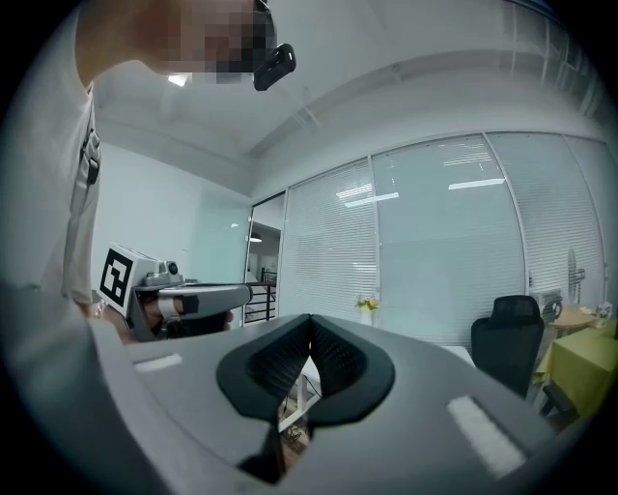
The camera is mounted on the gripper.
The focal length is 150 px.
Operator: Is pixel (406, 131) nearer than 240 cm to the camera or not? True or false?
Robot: True.
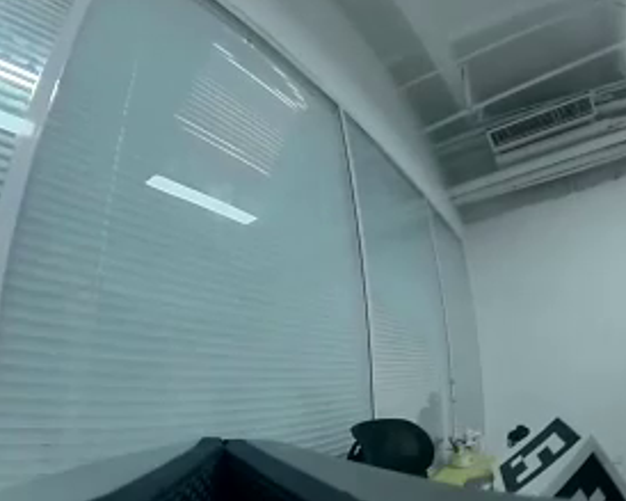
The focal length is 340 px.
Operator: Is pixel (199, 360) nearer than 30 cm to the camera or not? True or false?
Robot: False.
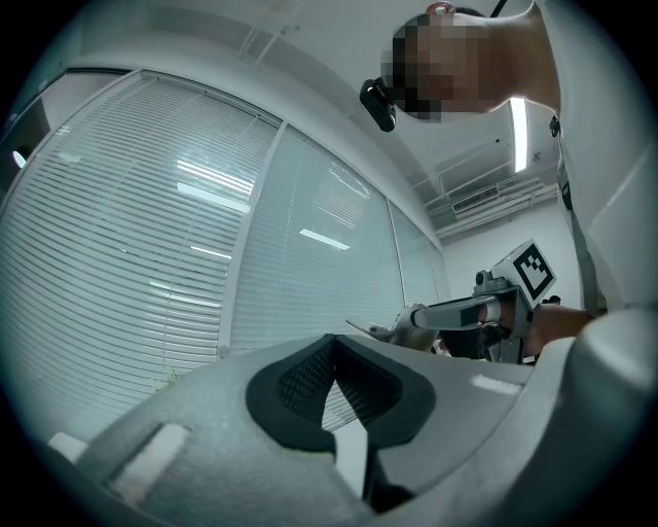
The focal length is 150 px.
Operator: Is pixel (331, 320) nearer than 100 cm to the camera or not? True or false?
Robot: True.
